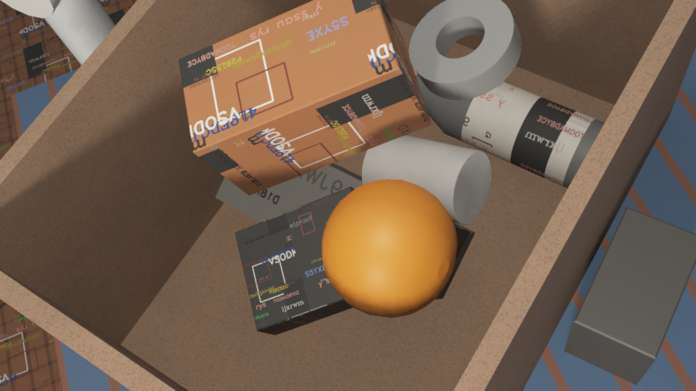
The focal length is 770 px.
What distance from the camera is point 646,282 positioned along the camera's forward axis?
1.631 feet

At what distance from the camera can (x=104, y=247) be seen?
1.781 feet

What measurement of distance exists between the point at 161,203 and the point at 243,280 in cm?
9.4

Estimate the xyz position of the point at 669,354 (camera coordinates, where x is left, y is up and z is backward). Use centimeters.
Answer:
(-22.9, -11.4, -54.6)

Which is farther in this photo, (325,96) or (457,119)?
(457,119)

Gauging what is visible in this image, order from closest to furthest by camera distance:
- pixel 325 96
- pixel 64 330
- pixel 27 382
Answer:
pixel 64 330 → pixel 325 96 → pixel 27 382

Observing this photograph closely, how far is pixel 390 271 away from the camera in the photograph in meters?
0.396

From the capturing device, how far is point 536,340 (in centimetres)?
46.6

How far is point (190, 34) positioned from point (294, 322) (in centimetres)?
20.7

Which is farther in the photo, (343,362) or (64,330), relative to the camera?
(343,362)

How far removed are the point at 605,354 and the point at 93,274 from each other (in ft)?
1.179

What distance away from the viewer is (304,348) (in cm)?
58.9

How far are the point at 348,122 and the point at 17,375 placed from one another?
1428mm

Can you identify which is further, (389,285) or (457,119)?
(457,119)

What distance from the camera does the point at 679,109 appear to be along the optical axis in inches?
24.81

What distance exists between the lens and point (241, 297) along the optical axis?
2.024ft

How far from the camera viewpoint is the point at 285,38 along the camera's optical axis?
44.1 cm

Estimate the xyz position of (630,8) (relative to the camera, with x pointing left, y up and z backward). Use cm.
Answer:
(-19.7, 13.1, -53.5)

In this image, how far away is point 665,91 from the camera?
0.486m

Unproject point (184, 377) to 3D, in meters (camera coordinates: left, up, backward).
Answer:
(0.127, -0.141, -0.595)

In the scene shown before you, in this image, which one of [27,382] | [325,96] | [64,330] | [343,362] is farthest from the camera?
[27,382]

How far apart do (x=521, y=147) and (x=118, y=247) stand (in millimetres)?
310

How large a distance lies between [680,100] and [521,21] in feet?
0.493
